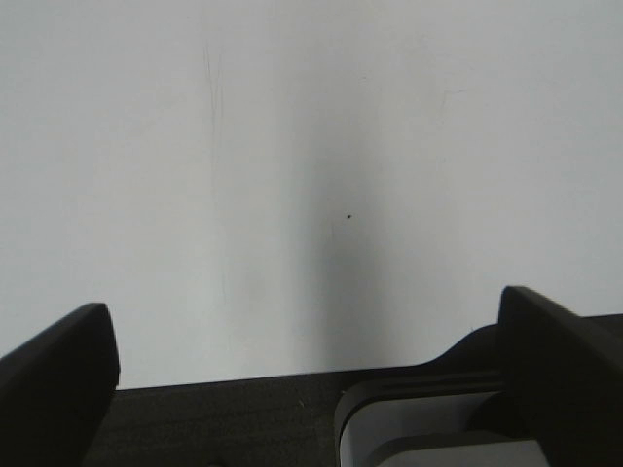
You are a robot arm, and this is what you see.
More than 0.3 m between the camera and pixel x=238, y=54? Answer in JSON. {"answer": true}
what depth is the dark strip at pixel x=215, y=427 at
(in m) Answer in JSON. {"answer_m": 0.842}
is pixel x=571, y=421 closer than 0.2 m to the camera
Answer in JSON. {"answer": true}
In this photo, does pixel x=445, y=166 lie less than 0.2 m from the point the shot was taken from? Answer in JSON. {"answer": false}
As seen in the photo, which lies farther from the camera: pixel x=562, y=178 or pixel x=569, y=325? Answer in JSON. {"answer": "pixel x=562, y=178"}
Compute the depth of pixel x=364, y=118 in camera coordinates. (in m) Answer in JSON. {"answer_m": 0.373}
Tell me how far into the scene pixel x=345, y=278 sits, measured from the camera. (in m) Answer in JSON. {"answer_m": 0.360}
